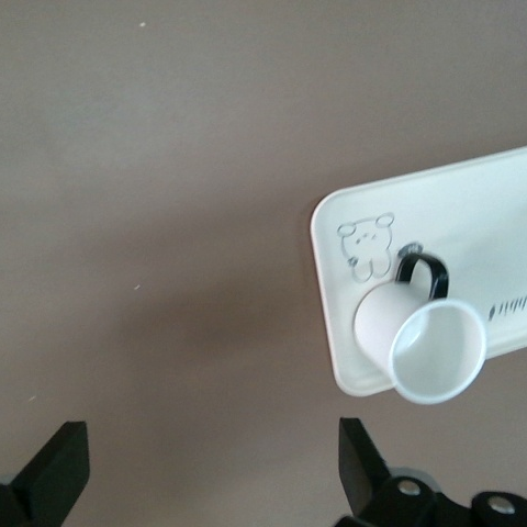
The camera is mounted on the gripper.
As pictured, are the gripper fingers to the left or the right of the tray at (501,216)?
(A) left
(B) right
A
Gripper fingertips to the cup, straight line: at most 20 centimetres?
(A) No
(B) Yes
A
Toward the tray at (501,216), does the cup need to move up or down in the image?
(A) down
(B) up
B
